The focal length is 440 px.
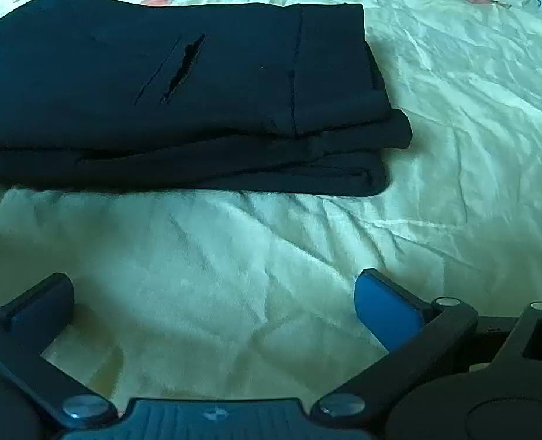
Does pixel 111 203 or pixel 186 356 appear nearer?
pixel 186 356

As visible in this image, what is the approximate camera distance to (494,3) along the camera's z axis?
458 mm

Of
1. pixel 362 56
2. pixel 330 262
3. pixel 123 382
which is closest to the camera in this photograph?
pixel 123 382

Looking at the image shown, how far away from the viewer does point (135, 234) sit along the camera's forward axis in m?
0.17

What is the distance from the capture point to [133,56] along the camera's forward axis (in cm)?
22.6

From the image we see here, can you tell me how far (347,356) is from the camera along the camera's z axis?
5.29 inches

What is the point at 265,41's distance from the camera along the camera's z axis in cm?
24.0

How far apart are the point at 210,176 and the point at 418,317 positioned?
11.2cm

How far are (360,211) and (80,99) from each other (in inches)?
5.53

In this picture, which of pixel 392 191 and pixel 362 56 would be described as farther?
pixel 362 56

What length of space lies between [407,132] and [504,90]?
5.54 inches

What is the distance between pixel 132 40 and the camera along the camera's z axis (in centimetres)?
24.4

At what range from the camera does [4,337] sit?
7.1 centimetres

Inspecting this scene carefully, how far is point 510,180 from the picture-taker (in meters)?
0.20

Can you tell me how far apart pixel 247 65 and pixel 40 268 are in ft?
0.48

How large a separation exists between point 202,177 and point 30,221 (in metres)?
0.08

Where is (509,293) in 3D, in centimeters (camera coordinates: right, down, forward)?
(9.5, 3.0, 15.4)

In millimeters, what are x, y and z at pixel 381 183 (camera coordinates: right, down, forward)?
(50, -16, 193)

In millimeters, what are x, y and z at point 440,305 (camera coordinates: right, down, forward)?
(41, 21, 98)

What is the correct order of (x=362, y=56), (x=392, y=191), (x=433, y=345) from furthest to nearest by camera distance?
(x=362, y=56) > (x=392, y=191) > (x=433, y=345)

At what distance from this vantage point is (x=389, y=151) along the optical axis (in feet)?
0.71

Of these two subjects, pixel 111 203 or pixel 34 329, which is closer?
pixel 34 329

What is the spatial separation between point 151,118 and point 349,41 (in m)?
0.13
